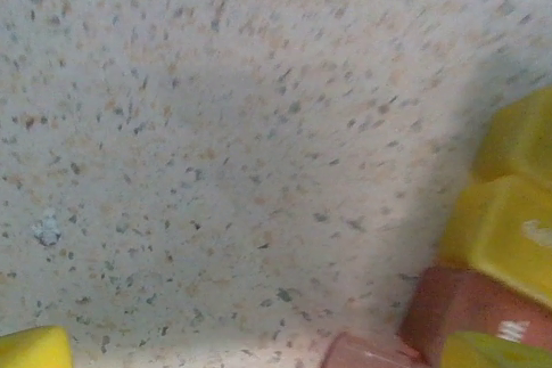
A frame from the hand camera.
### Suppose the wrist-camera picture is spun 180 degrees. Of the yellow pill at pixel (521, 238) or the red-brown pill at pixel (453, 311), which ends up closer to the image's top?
the red-brown pill

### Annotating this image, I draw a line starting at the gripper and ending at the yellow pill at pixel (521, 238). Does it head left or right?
right

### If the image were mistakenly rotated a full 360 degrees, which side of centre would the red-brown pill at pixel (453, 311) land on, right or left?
right

